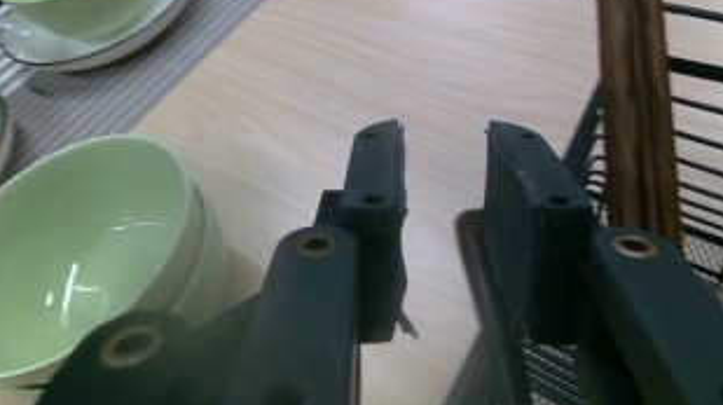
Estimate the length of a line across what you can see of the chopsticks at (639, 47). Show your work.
True size ≈ 2.0 cm
Edges: (599, 51), (664, 46)
Apparent size = √((664 − 599)² + (51 − 46)²) = 65 px
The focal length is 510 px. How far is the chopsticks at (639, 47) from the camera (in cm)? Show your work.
Distance from the camera = focal length × true size ÷ apparent size = 510 × 2.0 ÷ 65 = 15.7 cm
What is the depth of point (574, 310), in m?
0.078
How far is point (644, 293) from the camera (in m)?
0.062
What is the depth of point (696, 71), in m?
0.171
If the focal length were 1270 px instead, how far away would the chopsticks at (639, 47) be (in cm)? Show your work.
Distance from the camera = focal length × true size ÷ apparent size = 1270 × 2.0 ÷ 65 = 39.1 cm
